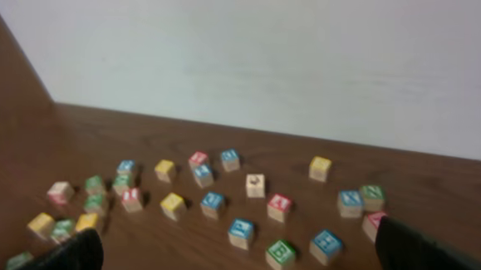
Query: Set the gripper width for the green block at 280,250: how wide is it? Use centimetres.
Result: 2.9 cm
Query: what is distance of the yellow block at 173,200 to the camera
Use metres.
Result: 0.473 m
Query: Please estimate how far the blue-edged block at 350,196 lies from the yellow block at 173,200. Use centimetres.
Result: 29.6 cm
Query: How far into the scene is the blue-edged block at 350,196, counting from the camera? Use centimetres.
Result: 43.2 cm
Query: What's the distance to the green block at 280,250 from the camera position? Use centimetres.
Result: 37.5 cm
